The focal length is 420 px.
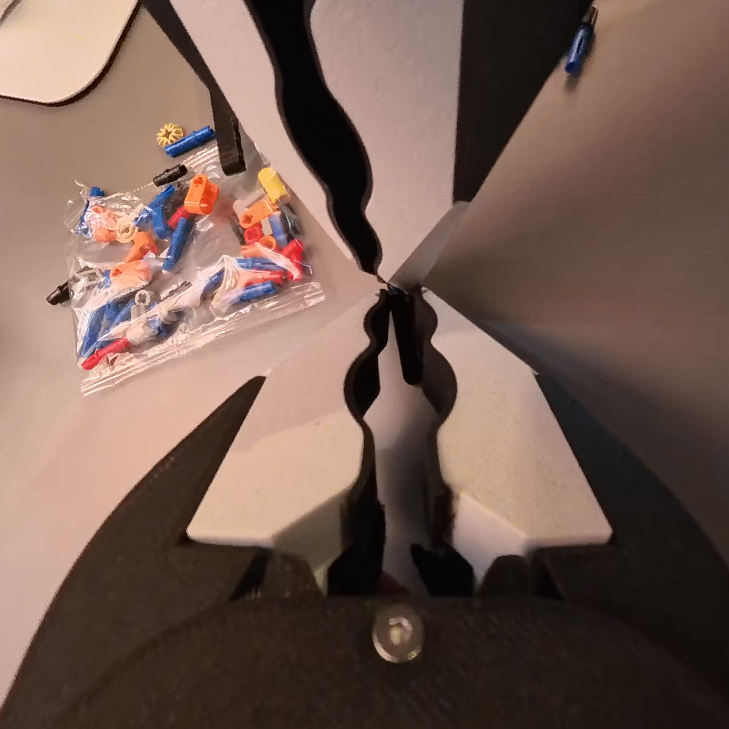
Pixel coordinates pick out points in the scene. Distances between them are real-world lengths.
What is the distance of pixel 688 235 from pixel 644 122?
0.04m

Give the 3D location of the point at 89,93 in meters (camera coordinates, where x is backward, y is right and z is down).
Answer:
(-0.226, -0.142, -0.143)

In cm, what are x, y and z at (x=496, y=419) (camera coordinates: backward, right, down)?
(-8.2, 2.7, 1.0)

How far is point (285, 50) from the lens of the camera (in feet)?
0.25

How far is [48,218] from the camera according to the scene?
218 mm

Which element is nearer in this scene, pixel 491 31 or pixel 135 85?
pixel 491 31

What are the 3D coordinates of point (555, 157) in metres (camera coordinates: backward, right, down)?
(-0.143, 0.070, -0.076)

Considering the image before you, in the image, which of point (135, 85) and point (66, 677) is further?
point (135, 85)

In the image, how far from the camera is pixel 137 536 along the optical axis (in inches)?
2.69

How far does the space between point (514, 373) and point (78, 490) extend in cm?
17.9

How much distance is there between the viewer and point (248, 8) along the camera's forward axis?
68 mm

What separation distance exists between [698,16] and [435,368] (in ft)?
0.55

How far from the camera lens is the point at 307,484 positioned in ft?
0.24

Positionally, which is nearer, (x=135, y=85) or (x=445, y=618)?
(x=445, y=618)

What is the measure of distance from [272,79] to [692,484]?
148mm

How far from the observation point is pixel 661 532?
0.06 m

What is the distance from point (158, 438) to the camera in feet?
0.58

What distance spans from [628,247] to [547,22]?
4.33 inches

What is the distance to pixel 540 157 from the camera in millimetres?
145

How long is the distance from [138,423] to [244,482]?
12.6 cm

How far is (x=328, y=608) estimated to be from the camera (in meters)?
0.05
